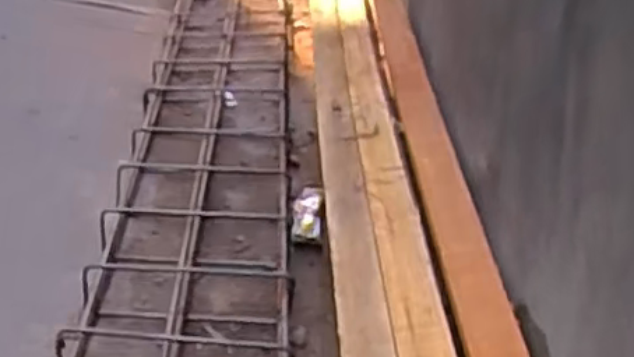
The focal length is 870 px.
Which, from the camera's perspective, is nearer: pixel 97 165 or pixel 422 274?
pixel 422 274

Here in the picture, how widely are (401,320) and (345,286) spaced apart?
0.099 metres

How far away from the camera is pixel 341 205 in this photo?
1.098m

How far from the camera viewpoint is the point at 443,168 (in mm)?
1089

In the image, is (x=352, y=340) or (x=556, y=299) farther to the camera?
(x=352, y=340)

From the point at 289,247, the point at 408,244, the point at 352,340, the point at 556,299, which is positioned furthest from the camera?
the point at 289,247

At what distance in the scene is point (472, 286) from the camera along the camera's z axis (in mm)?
942

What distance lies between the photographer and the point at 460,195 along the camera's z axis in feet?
3.408

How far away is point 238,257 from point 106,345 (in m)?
0.273

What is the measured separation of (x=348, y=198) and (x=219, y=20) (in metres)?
0.816

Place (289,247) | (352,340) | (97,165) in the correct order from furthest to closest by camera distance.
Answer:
(97,165), (289,247), (352,340)

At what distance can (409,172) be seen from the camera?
1.134 metres

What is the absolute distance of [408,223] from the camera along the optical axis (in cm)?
100.9

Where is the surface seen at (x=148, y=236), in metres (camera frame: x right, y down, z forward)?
(-0.242, 0.083, 1.247)

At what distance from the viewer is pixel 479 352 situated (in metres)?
0.865

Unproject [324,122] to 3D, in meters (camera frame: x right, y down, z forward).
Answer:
(0.011, -0.084, 1.285)

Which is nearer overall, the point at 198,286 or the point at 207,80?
the point at 198,286

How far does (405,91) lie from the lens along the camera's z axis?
1314 mm

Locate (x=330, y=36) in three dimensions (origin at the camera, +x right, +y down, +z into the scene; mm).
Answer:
(23, -242, 1481)

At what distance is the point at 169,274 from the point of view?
3.668ft

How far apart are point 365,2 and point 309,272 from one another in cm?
72.0

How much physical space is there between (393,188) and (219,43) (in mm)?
735

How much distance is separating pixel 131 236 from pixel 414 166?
0.409 metres
